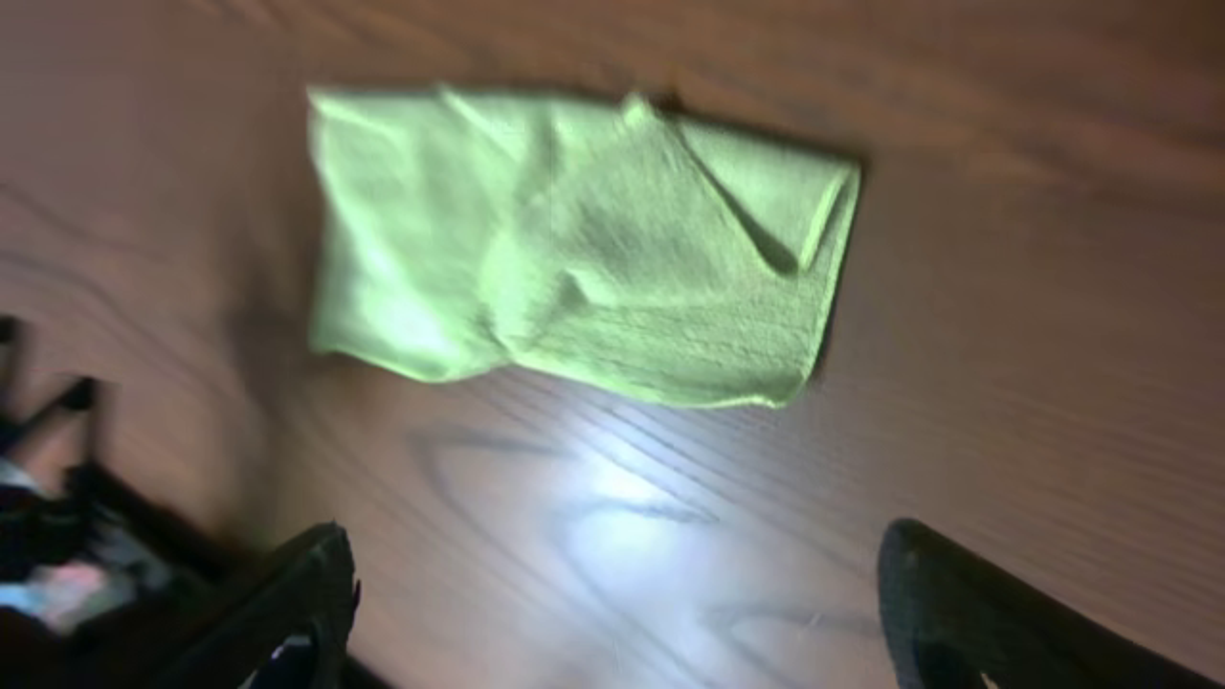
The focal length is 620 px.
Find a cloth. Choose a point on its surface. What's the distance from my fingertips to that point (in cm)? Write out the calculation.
Where the fingertips would meet: pixel (605, 570), depth ≈ 9.5 cm
Cloth: pixel (594, 242), depth ≈ 30.3 cm
Forward = object depth - fingertip depth = 30.3 - 9.5 = 20.8 cm
Right of the fingertips ≈ -0.6 cm
Down from the fingertips ≈ -8.3 cm
Total distance = √(forward² + right² + down²) = √(20.8² + (-0.6)² + (-8.3)²) = 22.4 cm
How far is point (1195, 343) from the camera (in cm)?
21.0
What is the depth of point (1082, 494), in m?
0.23
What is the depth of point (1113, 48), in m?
0.21
